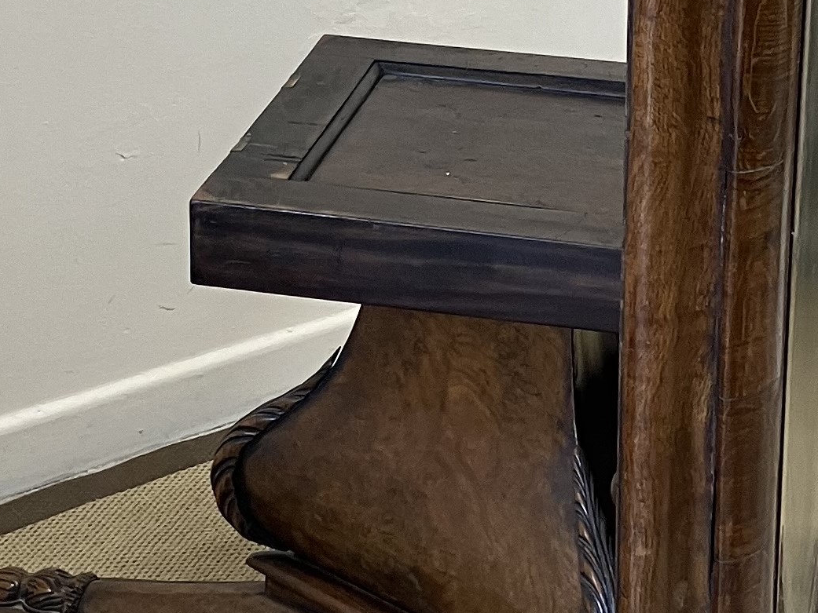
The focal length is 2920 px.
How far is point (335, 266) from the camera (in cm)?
170.4
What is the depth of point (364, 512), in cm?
184.8
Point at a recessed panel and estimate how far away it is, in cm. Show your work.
Pixel: (482, 147)
Edge pixels: (337, 133), (622, 159)
Size in pixels = √((622 − 337)² + (159 − 133)²) = 286 px
Actual size ≈ 18.2 cm
Depth = focal length × actual size / size in pixels = 2920 × 18.2 / 286 = 185.8 cm
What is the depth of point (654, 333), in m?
1.354
